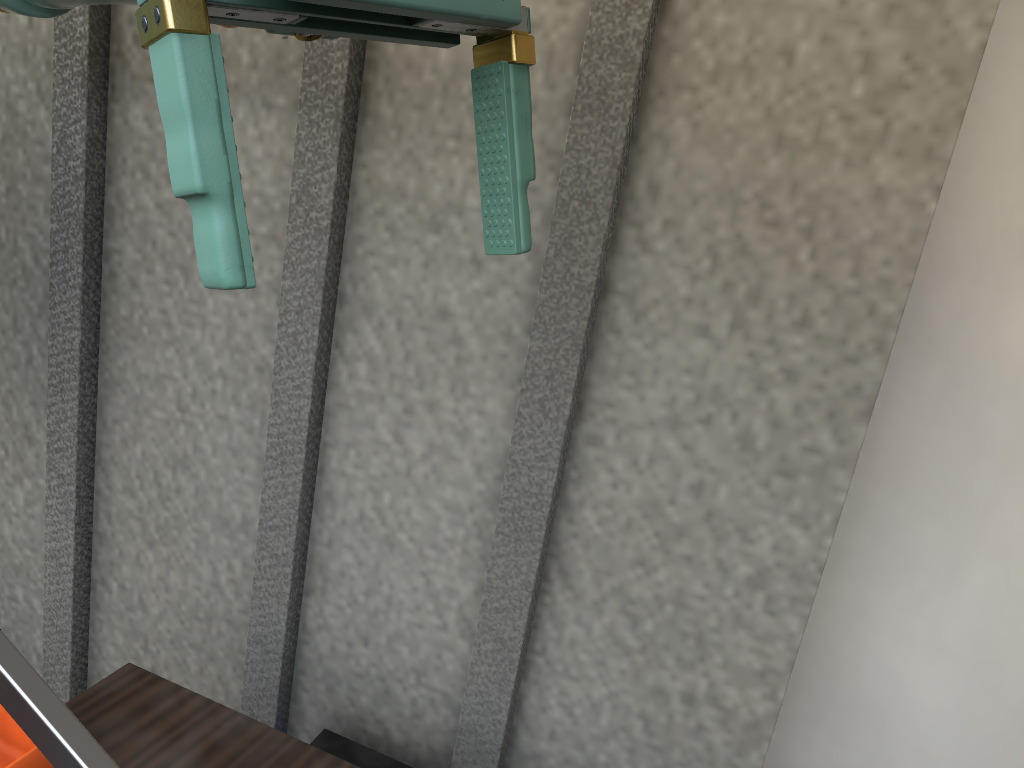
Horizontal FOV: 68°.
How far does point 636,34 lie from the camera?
0.677m

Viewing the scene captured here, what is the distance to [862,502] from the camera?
3.117ft

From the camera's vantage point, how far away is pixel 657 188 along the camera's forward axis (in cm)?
72.4

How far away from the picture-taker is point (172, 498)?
3.315ft

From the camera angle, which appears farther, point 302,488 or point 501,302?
point 302,488

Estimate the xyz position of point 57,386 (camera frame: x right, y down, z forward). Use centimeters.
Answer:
(-60.2, 0.3, 100.3)

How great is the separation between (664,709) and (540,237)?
1.715ft

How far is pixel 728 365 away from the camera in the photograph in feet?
2.399

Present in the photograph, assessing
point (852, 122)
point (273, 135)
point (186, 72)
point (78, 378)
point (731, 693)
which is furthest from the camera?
point (78, 378)

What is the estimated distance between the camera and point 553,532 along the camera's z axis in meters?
0.828

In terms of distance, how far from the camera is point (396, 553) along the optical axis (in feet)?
2.964

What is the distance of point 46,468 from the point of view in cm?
103.9

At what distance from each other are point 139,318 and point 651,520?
689 mm

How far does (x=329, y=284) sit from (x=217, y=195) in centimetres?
63.2

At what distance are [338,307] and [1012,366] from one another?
77.5 centimetres

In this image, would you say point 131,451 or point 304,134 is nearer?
point 304,134

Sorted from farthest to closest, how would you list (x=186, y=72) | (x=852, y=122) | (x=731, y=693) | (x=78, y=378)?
(x=78, y=378) > (x=731, y=693) > (x=852, y=122) > (x=186, y=72)

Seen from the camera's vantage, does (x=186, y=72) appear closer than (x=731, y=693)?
Yes

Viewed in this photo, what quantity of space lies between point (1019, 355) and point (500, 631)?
0.666 metres

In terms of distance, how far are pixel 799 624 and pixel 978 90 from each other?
610mm

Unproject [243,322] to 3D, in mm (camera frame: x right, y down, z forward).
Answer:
(-325, -75, 918)

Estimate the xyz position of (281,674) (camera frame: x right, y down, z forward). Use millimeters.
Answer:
(-293, 370, 964)

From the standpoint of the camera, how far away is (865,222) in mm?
668
